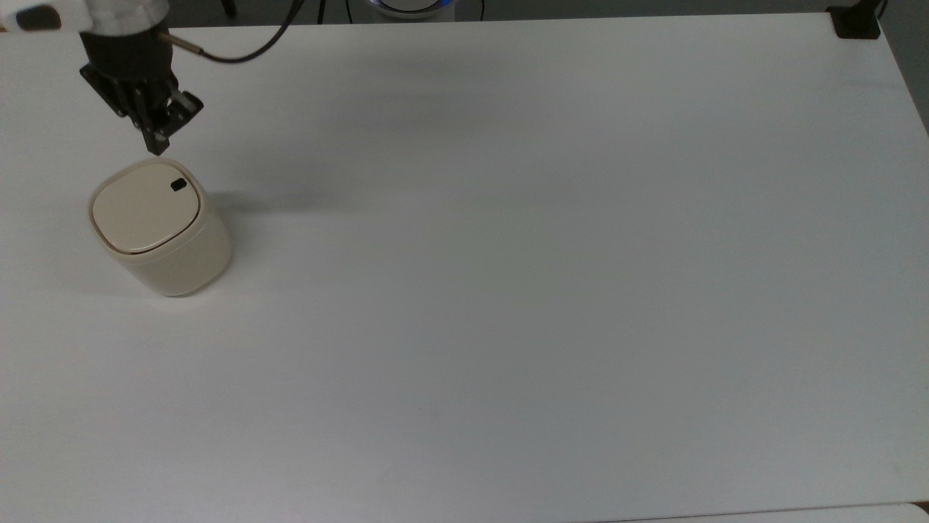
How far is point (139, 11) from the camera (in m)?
0.54
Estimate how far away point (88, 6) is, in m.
0.52
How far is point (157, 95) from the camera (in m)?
0.62
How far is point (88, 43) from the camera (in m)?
0.56
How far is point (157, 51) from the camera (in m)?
0.59
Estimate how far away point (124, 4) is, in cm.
52.5
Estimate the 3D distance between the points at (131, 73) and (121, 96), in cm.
6.6
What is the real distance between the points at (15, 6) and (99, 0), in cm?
6.2
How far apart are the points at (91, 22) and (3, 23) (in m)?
0.06
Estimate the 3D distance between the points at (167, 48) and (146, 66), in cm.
2.7
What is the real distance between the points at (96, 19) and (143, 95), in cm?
10.2
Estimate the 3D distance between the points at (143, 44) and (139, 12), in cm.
3.8
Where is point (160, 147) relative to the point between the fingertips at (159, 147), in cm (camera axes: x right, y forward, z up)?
0.7, -1.3, -0.3
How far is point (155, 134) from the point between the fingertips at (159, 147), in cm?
3.2
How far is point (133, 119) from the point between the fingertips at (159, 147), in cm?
5.0
